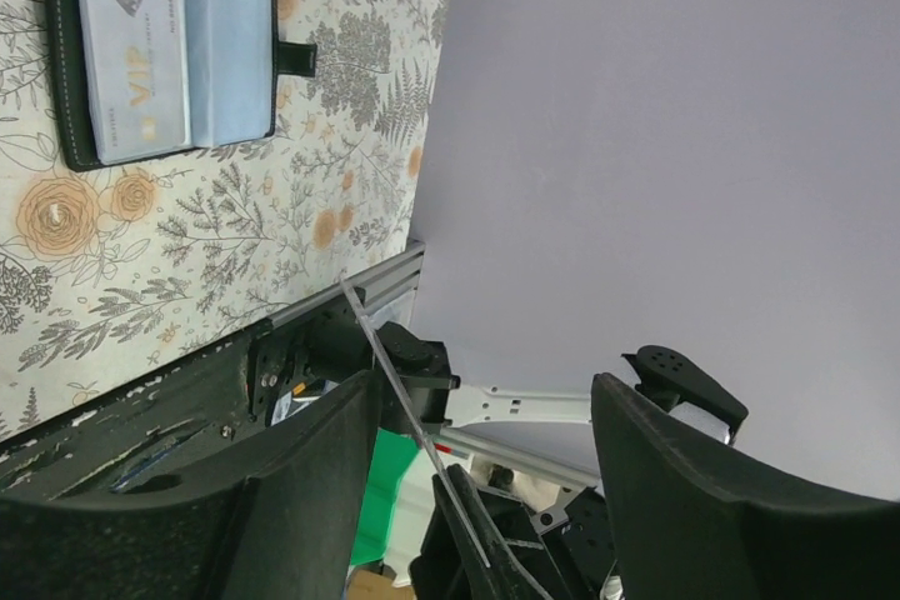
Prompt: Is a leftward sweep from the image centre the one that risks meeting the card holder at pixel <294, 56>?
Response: Yes

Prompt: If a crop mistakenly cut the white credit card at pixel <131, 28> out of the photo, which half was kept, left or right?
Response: Right

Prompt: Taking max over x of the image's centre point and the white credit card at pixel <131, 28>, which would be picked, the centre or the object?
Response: The centre

